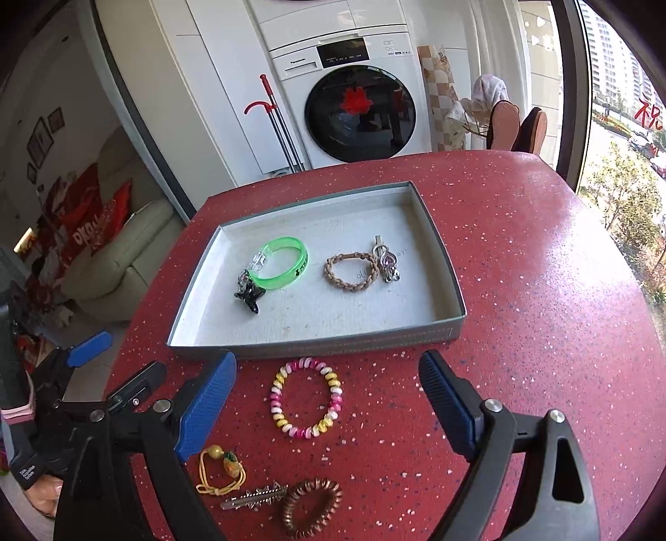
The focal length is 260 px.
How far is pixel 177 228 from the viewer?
1.113m

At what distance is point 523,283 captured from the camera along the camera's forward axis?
0.669 ft

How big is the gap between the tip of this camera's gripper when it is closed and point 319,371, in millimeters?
93

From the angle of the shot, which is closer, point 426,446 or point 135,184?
point 426,446

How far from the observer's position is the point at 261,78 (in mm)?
676

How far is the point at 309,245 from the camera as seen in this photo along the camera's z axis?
1.048 ft

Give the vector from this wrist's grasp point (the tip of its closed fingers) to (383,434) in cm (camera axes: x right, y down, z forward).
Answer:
(4.2, 7.6, 3.6)

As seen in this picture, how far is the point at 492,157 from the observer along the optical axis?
0.358 m

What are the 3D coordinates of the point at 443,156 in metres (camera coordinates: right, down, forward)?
(0.218, -0.237, 0.394)

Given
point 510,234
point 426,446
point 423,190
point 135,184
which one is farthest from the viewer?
point 135,184

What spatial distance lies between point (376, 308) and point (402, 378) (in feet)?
0.231

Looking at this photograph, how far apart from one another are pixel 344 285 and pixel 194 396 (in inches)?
7.66

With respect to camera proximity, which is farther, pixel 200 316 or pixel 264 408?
pixel 200 316

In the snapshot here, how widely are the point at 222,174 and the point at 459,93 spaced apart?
114.0cm

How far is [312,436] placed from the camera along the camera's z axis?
17.7 centimetres

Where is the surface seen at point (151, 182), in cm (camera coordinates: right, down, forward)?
(-91.5, -53.5, 103.6)

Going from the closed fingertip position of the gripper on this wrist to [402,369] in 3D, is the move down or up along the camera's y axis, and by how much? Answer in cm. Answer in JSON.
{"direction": "down", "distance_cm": 3.3}

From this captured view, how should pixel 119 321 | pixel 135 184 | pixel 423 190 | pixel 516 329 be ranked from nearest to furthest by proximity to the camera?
pixel 516 329 < pixel 423 190 < pixel 135 184 < pixel 119 321

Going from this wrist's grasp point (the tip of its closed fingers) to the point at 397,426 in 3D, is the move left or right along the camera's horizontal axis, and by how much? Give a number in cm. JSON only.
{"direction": "right", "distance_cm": 5.2}

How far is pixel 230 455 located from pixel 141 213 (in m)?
1.153

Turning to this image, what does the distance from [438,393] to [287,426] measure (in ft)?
0.452

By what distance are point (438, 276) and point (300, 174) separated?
0.362 metres

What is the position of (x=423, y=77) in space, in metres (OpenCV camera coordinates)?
(0.437, -0.924, 0.799)

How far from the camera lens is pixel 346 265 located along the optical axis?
0.914ft

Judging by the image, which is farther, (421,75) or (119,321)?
(119,321)

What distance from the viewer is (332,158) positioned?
113.5 centimetres

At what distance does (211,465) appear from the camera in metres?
0.174
